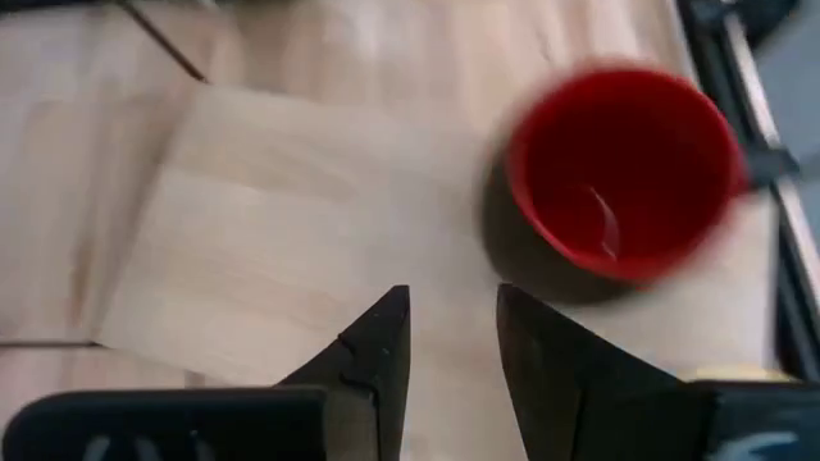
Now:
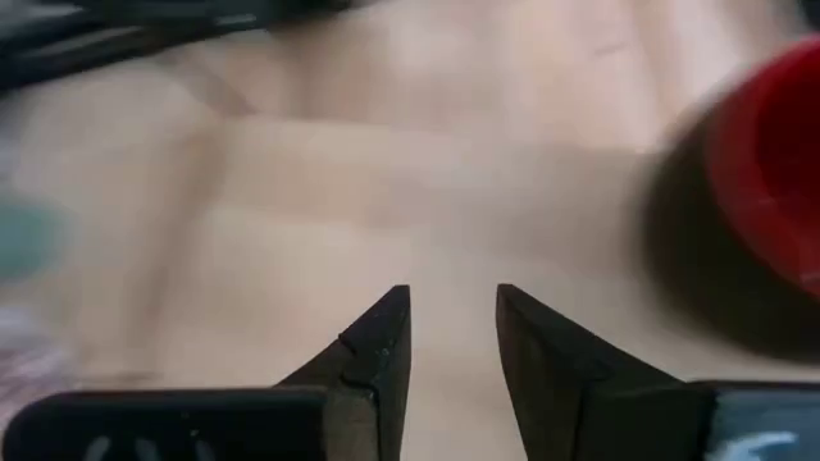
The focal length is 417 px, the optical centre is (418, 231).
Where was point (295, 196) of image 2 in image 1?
[256, 168]
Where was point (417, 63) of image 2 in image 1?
[375, 48]
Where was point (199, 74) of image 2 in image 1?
[142, 36]
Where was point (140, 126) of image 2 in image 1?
[70, 84]
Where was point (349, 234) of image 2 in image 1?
[311, 206]
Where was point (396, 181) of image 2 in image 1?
[357, 158]
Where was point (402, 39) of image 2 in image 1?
[361, 23]
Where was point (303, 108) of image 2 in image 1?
[258, 81]
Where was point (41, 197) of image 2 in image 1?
out of view
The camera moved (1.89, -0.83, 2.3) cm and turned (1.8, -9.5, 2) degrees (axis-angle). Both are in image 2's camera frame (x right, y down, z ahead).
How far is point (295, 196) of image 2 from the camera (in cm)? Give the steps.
Same point in image 1: (256, 168)
Lens distortion: small
Corrected for the turn = (256, 168) rotated by (-1.8, 9.5, -2) degrees = (330, 188)
Parallax in x = 330 - 295 = 35 px
Pixels from centre = 330 - 418 = -88 px
Depth = (focal length * move right - pixels from centre * move ahead) / parallax = (417 * 1.89 - (-88) * 2.3) / 35 = (788.13 - (-202.4)) / 35 = 990.53 / 35 = 28.3 cm
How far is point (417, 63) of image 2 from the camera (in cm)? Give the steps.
Same point in image 1: (375, 48)
Lens distortion: small
Corrected for the turn = (375, 48) rotated by (-1.8, 9.5, -2) degrees = (438, 65)
Parallax in x = 438 - 417 = 21 px
Pixels from centre = 438 - 418 = 20 px
Depth = (focal length * move right - pixels from centre * move ahead) / parallax = (417 * 1.89 - 20 * 2.3) / 21 = (788.13 - 46) / 21 = 742.13 / 21 = 35.3 cm
